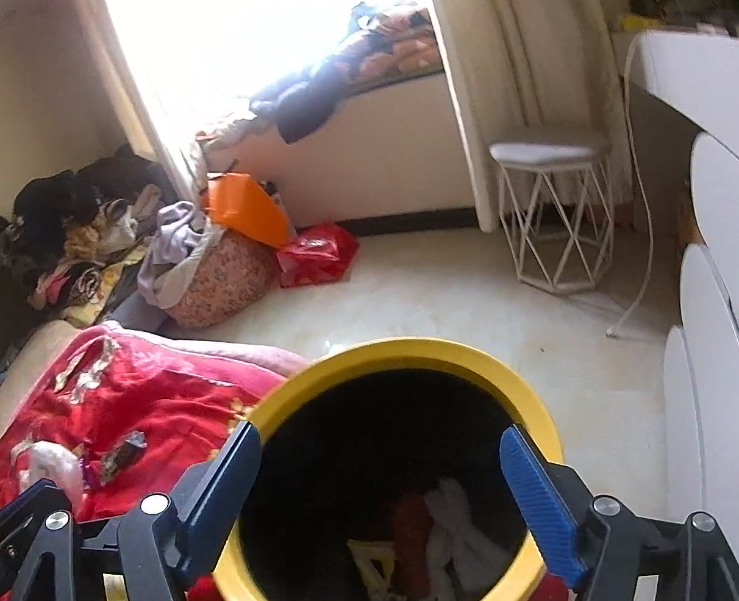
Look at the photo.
From where the picture was taken, the yellow-rimmed round plastic bin at 524,401 is about 23.9 cm away.
The distance between the camera and the spot at pixel 333,68 comes out to 121.8 cm.
The spot at pixel 191,115 lies at roughly 172.3 cm from the camera.
The spot at pixel 681,356 sits 51.3 cm from the camera.
